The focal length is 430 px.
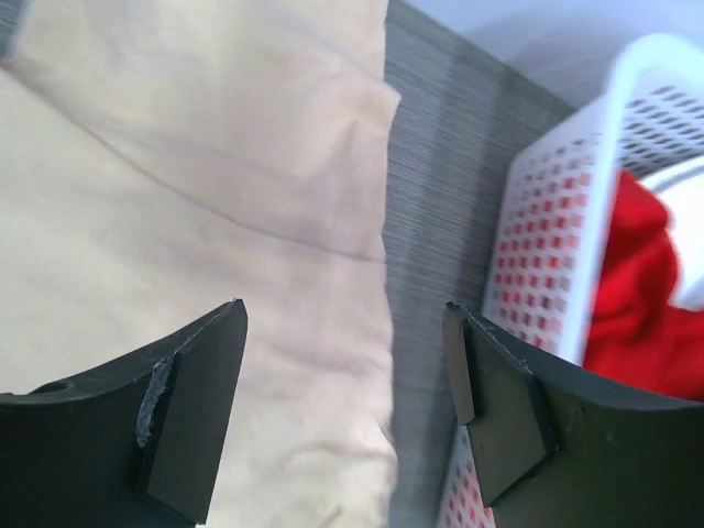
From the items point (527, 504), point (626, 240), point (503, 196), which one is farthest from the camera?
point (503, 196)

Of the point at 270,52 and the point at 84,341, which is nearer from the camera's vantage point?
the point at 84,341

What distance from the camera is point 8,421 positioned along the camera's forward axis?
0.157 feet

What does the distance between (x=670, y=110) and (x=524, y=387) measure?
0.242 metres

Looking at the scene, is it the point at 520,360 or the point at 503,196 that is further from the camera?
the point at 503,196

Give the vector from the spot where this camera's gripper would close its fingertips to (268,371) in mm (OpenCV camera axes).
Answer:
(-45, 42, 91)

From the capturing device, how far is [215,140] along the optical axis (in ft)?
0.731

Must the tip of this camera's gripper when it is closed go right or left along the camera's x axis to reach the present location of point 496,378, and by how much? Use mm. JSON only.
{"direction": "right", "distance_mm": 37}

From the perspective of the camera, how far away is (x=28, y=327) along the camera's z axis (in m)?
0.194

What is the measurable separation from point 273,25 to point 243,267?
13.2 cm

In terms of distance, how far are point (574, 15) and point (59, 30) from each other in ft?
0.859

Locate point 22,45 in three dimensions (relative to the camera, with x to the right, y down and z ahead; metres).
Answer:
(-0.145, -0.096, 0.188)

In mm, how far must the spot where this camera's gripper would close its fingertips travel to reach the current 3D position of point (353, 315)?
111

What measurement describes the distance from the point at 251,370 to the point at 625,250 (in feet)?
0.676

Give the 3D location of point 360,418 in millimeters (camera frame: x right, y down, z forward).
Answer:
(4, 96, 266)

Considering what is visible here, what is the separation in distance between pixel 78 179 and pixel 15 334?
7.6 centimetres

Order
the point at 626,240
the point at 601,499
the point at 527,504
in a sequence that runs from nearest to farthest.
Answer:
the point at 601,499 → the point at 527,504 → the point at 626,240

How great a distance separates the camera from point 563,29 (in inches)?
9.84

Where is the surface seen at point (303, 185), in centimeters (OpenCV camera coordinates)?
(-2.9, -4.4, 24.3)

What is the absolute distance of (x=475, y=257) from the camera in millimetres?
295

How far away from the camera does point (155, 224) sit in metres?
0.213

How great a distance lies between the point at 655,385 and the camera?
0.677 feet

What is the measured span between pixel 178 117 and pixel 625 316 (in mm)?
250

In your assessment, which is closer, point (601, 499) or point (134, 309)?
point (601, 499)

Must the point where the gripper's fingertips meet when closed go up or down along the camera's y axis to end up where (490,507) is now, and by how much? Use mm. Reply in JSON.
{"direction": "down", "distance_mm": 44}

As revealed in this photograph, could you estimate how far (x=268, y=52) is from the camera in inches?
9.12

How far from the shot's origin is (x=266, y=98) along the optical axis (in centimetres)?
23.2
